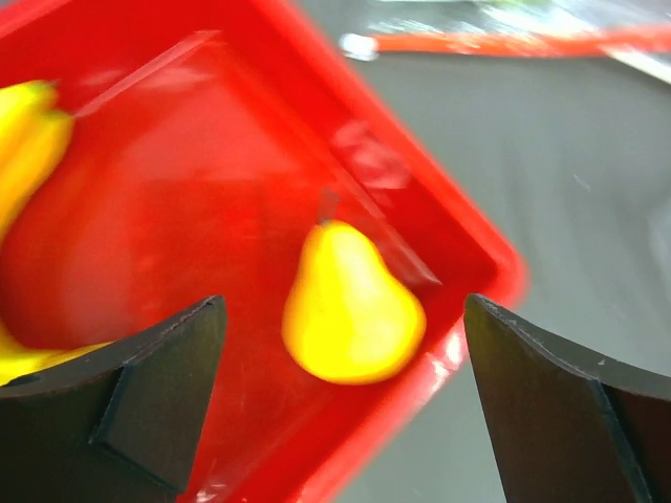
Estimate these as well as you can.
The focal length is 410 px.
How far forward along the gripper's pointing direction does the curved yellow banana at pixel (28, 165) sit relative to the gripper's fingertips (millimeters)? 109 millimeters
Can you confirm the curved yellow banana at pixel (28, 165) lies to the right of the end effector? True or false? false
